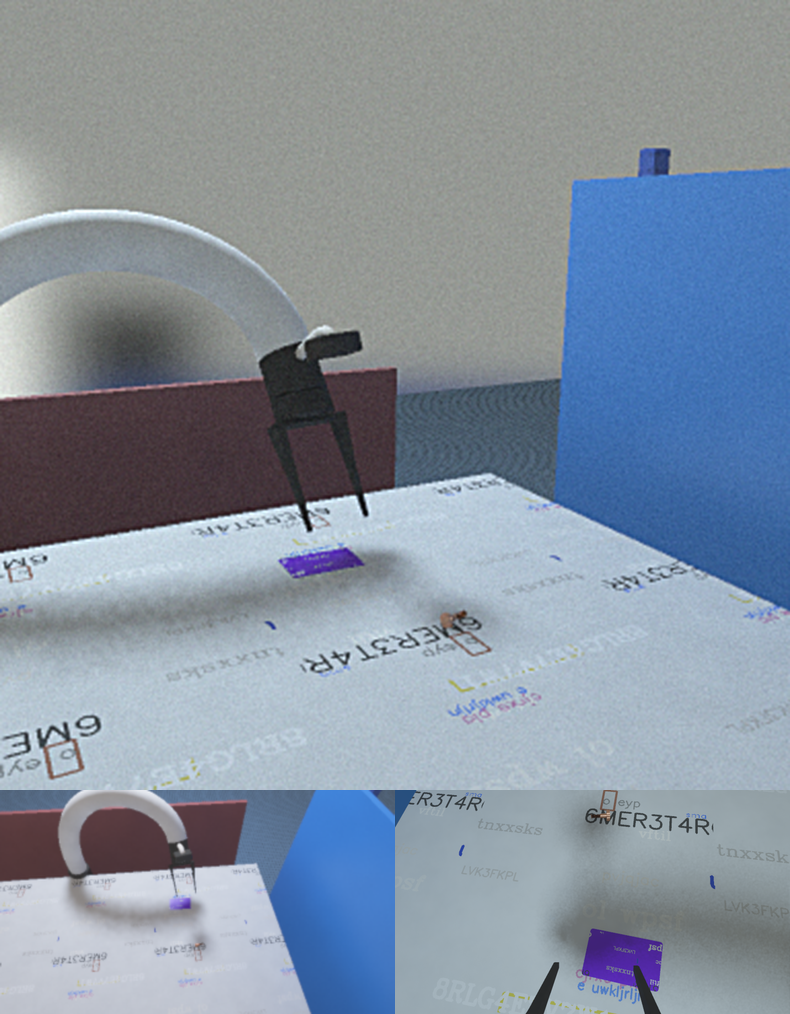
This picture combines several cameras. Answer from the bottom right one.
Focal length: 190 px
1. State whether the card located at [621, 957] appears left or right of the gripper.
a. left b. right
b
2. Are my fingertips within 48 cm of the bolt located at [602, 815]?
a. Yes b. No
a
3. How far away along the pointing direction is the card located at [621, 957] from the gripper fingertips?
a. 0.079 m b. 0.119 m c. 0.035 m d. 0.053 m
c
